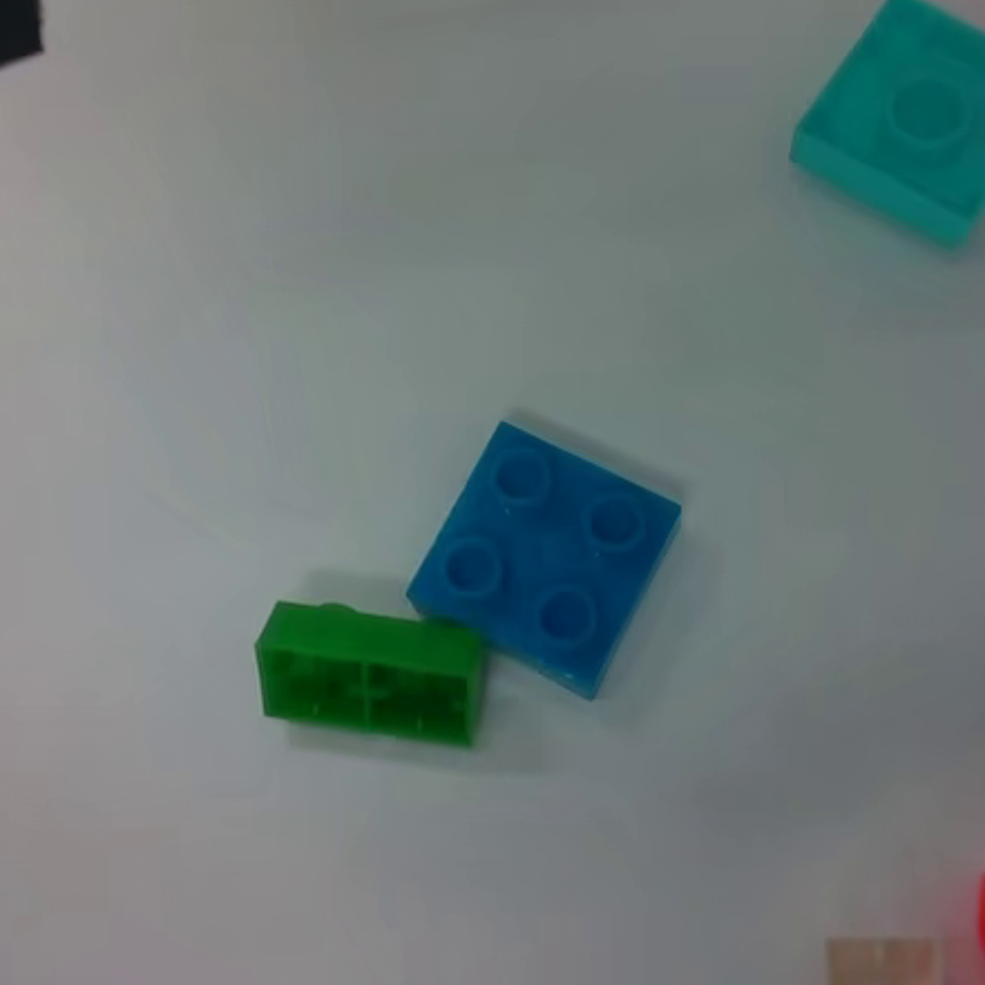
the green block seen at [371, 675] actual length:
32 mm
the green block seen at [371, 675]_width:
17 mm
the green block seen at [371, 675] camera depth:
192 mm
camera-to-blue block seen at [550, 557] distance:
196 mm
